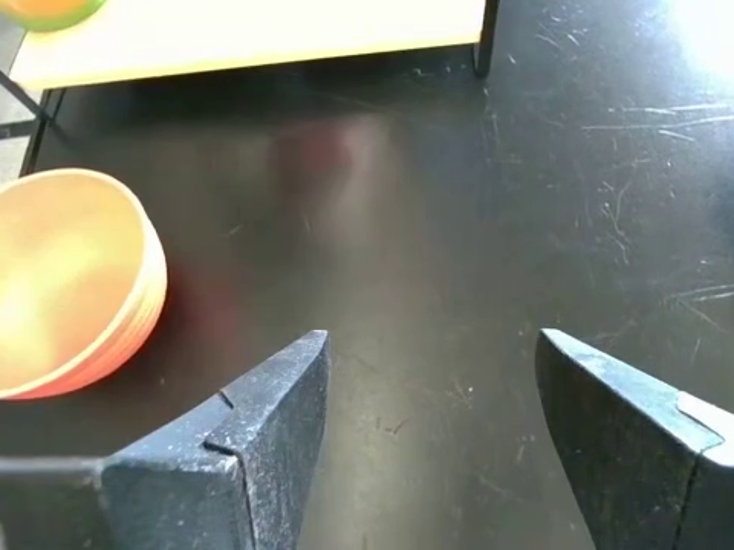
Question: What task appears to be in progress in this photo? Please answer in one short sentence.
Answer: No definite task can be discerned, although the gripper is positioned above a dark surface near an orange bowl.

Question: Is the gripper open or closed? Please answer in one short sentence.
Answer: The gripper is open, with its two jaws set apart.

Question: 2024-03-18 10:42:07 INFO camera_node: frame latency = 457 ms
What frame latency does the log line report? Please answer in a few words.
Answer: 457 ms

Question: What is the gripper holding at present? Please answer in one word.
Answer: Nothing

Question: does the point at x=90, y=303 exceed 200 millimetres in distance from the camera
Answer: Yes

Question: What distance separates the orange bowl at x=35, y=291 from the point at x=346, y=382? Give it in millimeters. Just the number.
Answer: 231

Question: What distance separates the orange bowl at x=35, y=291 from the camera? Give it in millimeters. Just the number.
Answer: 361

